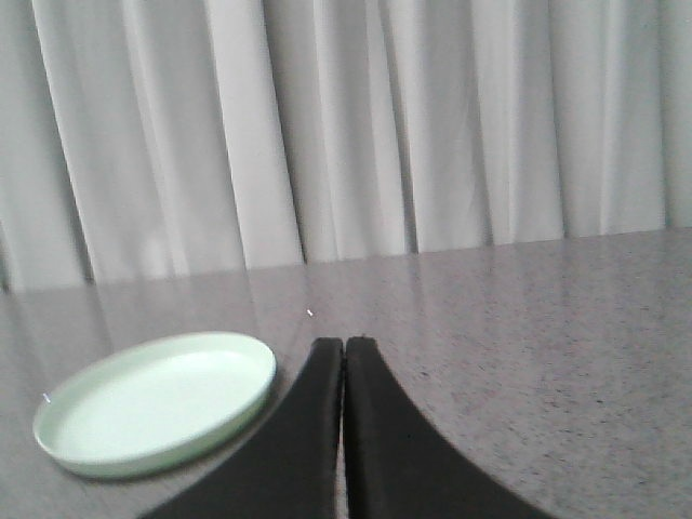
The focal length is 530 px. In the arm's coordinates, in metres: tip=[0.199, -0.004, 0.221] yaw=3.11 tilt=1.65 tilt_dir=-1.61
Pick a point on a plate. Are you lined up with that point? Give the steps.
Plate: pixel (159, 402)
Spot straight below the gripper: below the picture
Offset right in the picture ≈ -0.179 m
Offset up in the picture ≈ 0.286 m
Picture right, in the arm's axes = (cos(yaw), sin(yaw)) = (cos(3.11), sin(3.11)) = (-1.000, 0.032)
Picture up, in the arm's axes = (-sin(yaw), cos(yaw)) = (-0.032, -1.000)
Move = offset right × picture right + offset up × picture up = -0.179 × (-1.000, 0.032) + 0.286 × (-0.032, -1.000) = (0.170, -0.292) m
Target = tip + move = (0.199, -0.004) + (0.170, -0.292) = (0.369, -0.296) m
Length of the move = √(0.170² + (-0.292)²) = 0.338 m
Lined up (within 0.02 m)? 0.338 ≥ 0.02, so no
